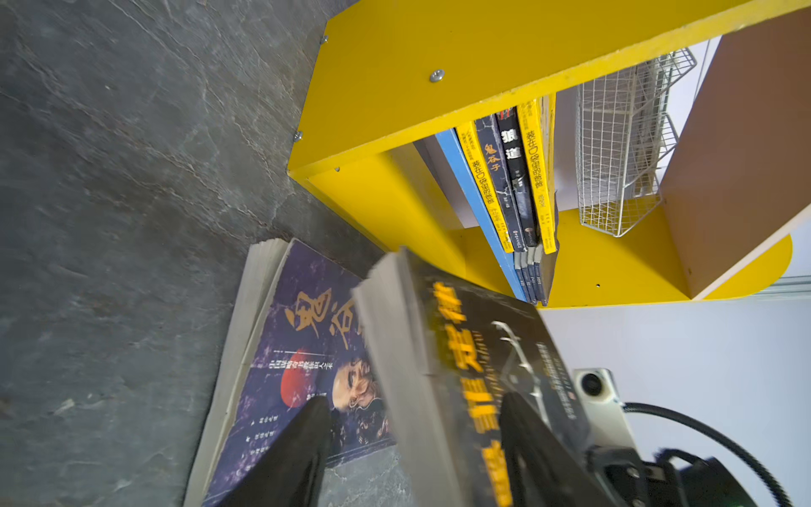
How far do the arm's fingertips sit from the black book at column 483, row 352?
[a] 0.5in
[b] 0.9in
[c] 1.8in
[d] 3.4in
d
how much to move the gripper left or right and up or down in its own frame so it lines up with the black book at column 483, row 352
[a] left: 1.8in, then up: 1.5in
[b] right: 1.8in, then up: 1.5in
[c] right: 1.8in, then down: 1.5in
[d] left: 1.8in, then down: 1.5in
c
